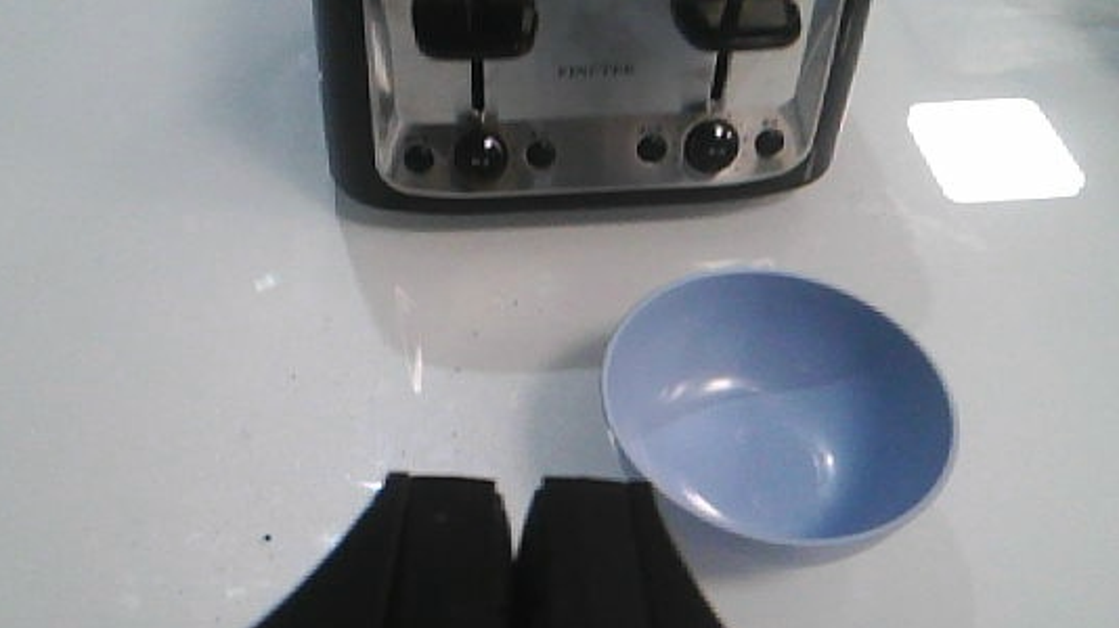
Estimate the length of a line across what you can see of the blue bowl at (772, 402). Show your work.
Real size ≈ 13.3 cm
Opposite edges: (606, 359), (949, 457)
Apparent size = √((949 - 606)² + (457 - 359)²) = 357 px
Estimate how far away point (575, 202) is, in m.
0.53
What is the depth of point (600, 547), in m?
0.10
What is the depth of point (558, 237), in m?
0.54
